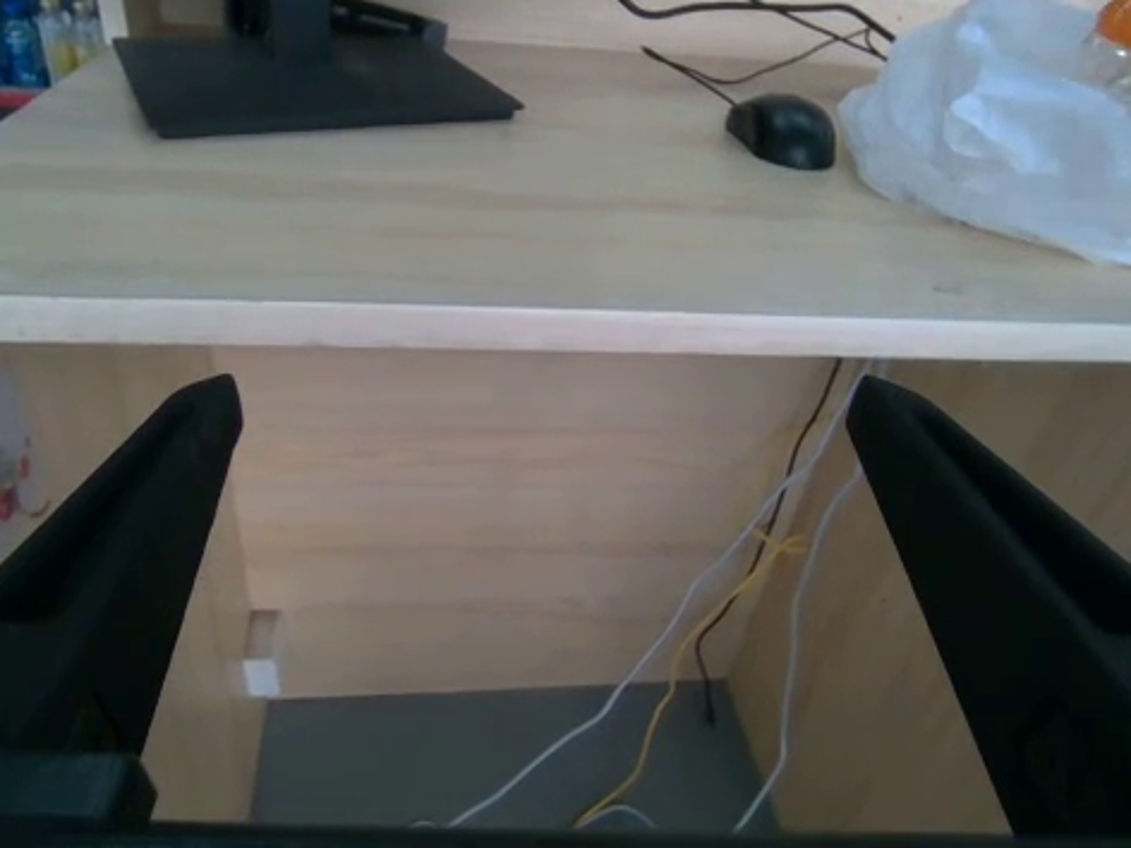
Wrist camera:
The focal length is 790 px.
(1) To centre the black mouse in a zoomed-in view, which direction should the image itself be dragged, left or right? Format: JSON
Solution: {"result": "left"}
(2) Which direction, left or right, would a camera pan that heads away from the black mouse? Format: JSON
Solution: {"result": "left"}
